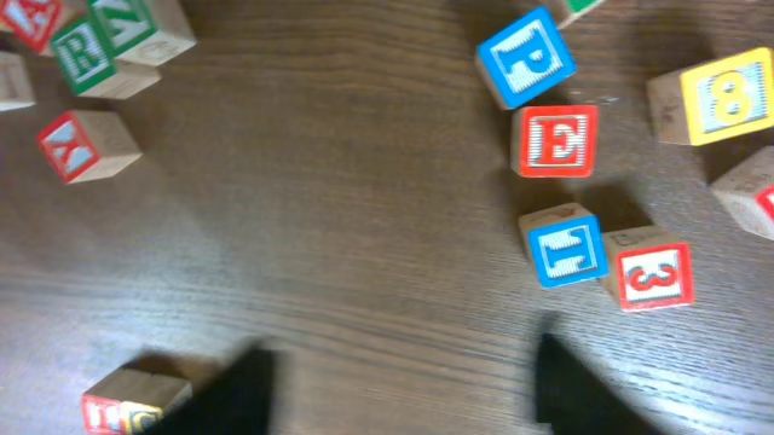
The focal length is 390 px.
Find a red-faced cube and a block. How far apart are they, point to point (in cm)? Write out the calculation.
Red-faced cube: at (554, 128), depth: about 16.7 cm
Block: at (525, 62), depth: about 16.2 cm
Offset across the image: about 3.0 cm
Depth offset = 16.7 - 16.2 = 0.5 cm
Distance = sqrt(offset across the image^2 + depth offset^2) = sqrt(3.0^2 + 0.5^2) = 3.0 cm
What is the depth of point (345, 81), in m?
0.207
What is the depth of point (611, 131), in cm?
19.0
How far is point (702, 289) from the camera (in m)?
0.201
